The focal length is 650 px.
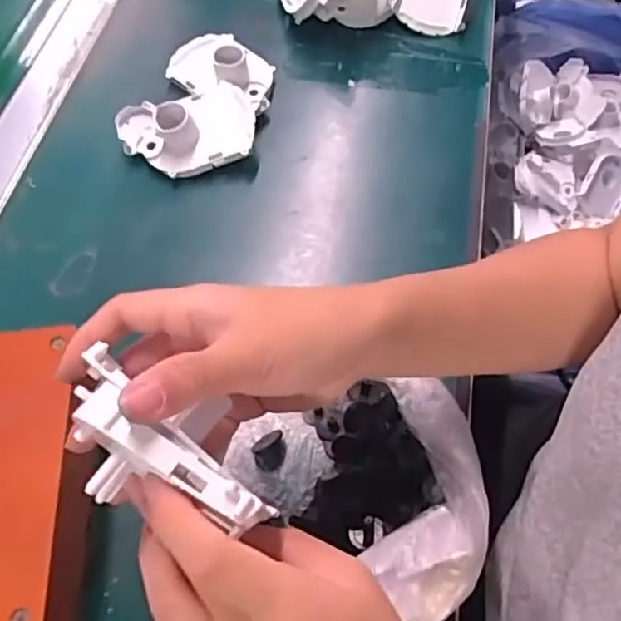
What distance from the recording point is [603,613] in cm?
28.5

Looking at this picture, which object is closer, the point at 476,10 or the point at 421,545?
the point at 421,545

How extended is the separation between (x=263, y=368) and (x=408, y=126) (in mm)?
318

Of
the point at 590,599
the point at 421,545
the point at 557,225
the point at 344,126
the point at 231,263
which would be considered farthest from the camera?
the point at 557,225

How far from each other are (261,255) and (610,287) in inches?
9.25

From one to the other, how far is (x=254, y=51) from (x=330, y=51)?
2.58 inches

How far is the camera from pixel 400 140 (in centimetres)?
50.5

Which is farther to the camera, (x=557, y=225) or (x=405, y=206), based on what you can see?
(x=557, y=225)

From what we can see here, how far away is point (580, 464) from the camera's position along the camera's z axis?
292 mm

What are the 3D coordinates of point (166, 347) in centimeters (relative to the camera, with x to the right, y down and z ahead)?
(-6.4, 1.6, 30.3)

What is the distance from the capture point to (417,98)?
1.729 feet

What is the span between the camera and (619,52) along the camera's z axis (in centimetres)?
80.9

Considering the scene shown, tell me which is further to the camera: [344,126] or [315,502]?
[344,126]

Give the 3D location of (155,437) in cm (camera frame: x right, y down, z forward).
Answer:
(-5.5, 4.5, 24.3)

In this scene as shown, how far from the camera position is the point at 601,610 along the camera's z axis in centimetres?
28.6

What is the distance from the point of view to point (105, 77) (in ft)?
1.80

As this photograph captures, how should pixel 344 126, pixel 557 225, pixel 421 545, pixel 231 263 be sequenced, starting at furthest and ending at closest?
1. pixel 557 225
2. pixel 344 126
3. pixel 231 263
4. pixel 421 545

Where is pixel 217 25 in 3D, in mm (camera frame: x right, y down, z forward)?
(-79, -247, 559)

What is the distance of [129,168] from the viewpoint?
500 millimetres

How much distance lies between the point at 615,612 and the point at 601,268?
174mm

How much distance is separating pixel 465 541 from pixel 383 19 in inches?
17.42

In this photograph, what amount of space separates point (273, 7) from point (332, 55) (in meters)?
0.08

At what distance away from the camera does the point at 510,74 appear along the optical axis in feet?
2.71
